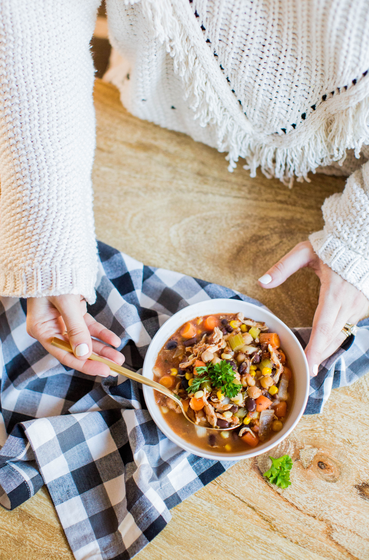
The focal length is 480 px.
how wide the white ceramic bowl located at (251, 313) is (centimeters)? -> approximately 15.4 cm
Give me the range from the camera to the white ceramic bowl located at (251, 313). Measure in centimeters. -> approximately 47.0 cm
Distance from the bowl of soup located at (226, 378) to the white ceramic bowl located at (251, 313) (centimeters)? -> approximately 7.3 cm
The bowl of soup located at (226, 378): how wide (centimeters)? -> approximately 15.4 cm
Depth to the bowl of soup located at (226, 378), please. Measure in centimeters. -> approximately 43.2 cm
